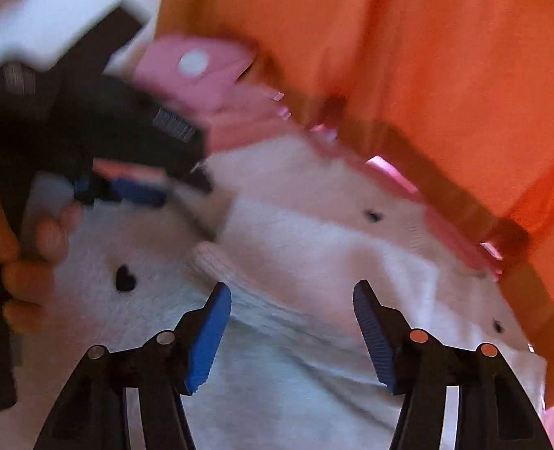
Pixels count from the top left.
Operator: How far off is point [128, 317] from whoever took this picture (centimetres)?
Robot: 15.6 cm
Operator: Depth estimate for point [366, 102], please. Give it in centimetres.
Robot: 33.3 cm
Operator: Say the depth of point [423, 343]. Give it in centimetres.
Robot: 7.2 cm
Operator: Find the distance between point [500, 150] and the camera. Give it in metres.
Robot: 0.225 m
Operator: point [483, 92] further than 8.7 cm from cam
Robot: yes
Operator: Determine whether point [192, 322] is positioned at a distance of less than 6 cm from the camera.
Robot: no
